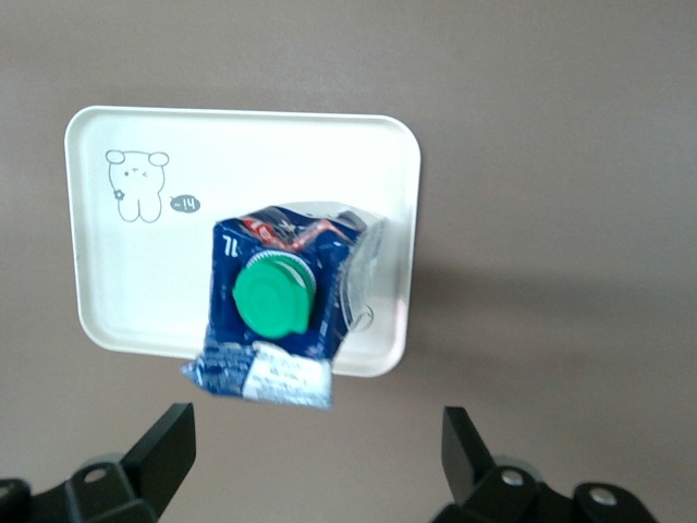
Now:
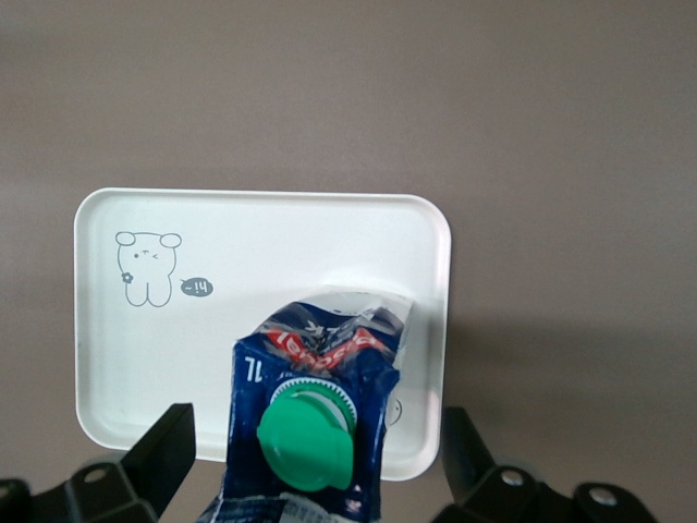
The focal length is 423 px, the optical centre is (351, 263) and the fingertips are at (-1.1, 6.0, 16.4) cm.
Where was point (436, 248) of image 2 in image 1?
[406, 168]
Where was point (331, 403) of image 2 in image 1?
[293, 270]
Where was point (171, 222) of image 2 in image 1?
[158, 141]
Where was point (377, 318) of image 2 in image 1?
[341, 217]
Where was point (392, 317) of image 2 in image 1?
[355, 218]
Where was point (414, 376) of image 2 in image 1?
[384, 286]
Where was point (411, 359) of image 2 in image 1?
[381, 270]
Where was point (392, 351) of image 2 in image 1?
[350, 239]
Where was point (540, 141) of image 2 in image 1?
[510, 64]
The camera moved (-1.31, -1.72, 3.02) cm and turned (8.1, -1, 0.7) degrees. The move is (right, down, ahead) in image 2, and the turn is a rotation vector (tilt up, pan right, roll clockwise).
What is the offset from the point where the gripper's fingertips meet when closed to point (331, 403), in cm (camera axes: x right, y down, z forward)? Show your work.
Match in image 1: (293, 270)
Lens distortion: small
Corrected for the turn = (293, 270) rotated by (-8.1, 1, -0.7) degrees = (300, 331)
Shift in y = 331 − 403 = -72 px
Pixels from centre = 331 − 263 = 68 px
Depth = (focal length × move down − pixels from centre × move ahead) ÷ shift = (423 × (-1.72) − 68 × 3.02) ÷ (-72) = (-727.56 − 205.36) ÷ (-72) = -932.92 ÷ (-72) = 13.0 cm
Right of the camera = (x − centre x) × depth ÷ focal length = (331 − 351) × 13.0 ÷ 423 = -0.6 cm
Down from the camera = (y − centre y) × depth ÷ focal length = (403 − 263) × 13.0 ÷ 423 = 4.3 cm
From the fingertips = (right, down, depth) − fingertips = (-0.6, 4.3, 13.0) − (-1.1, 6.0, 16.4) = (0.5, -1.7, -3.4) cm
Between the fingers? no
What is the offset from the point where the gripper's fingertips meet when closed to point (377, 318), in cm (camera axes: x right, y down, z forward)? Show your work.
Match in image 1: (341, 217)
Lens distortion: small
Corrected for the turn = (341, 217) rotated by (-8.1, 1, -0.7) degrees = (348, 277)
Shift in y = 277 − 318 = -41 px
Pixels from centre = 277 − 263 = 14 px
Depth = (focal length × move down − pixels from centre × move ahead) ÷ shift = (423 × (-1.72) − 14 × 3.02) ÷ (-41) = (-727.56 − 42.28) ÷ (-41) = -769.84 ÷ (-41) = 18.8 cm
Right of the camera = (x − centre x) × depth ÷ focal length = (377 − 351) × 18.8 ÷ 423 = 1.2 cm
Down from the camera = (y − centre y) × depth ÷ focal length = (318 − 263) × 18.8 ÷ 423 = 2.4 cm
From the fingertips = (right, down, depth) − fingertips = (1.2, 2.4, 18.8) − (-1.1, 6.0, 16.4) = (2.3, -3.6, 2.4) cm
Between the fingers? no
